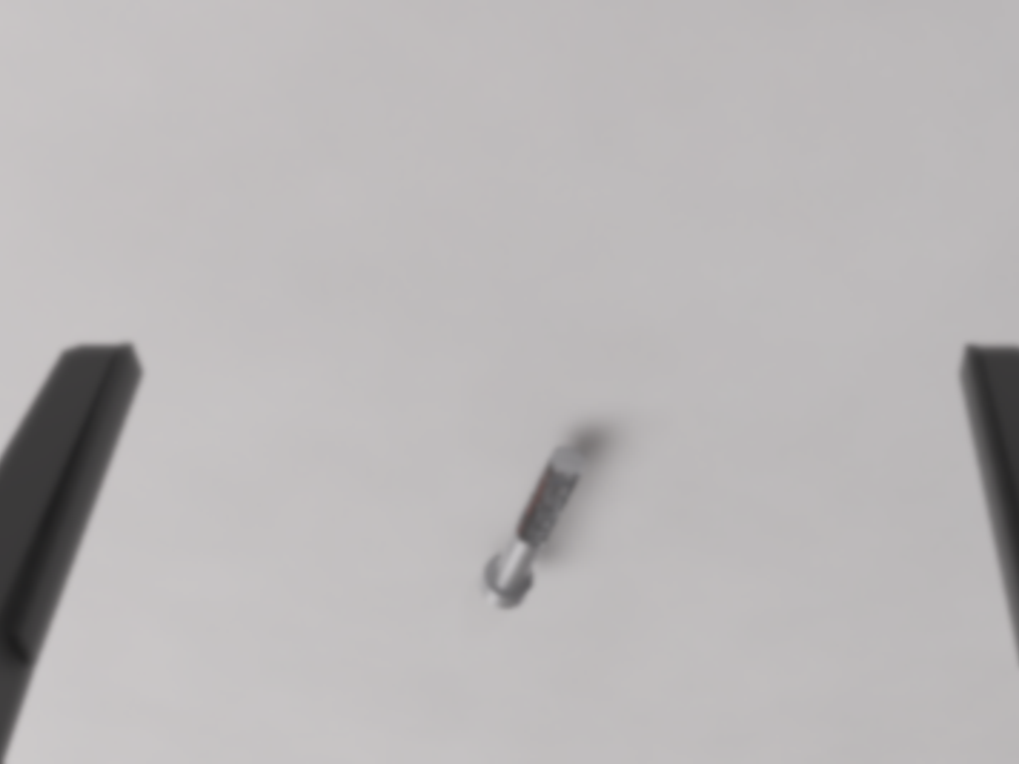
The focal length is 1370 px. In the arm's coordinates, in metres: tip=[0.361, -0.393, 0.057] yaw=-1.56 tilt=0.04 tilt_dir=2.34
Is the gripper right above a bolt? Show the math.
Bolt: pixel (530, 530)
Spot straight below the gripper: (588, 27)
Error right in the picture ≈ -0.013 m
Error up in the picture ≈ -0.096 m
Picture right, in the arm's axes = (cos(yaw), sin(yaw)) = (cos(-1.56), sin(-1.56)) = (0.011, -1.000)
Picture up, in the arm's axes = (-sin(yaw), cos(yaw)) = (1.000, 0.011)
Move = error right × picture right + error up × picture up = -0.013 × (0.011, -1.000) + (-0.096) × (1.000, 0.011) = (-0.096, 0.012) m
Target = tip + move = (0.361, -0.393) + (-0.096, 0.012) = (0.265, -0.381) m
Length of the move = √((-0.096)² + 0.012²) = 0.097 m
Lined up (within 0.02 m)? 0.097 ≥ 0.02, so no
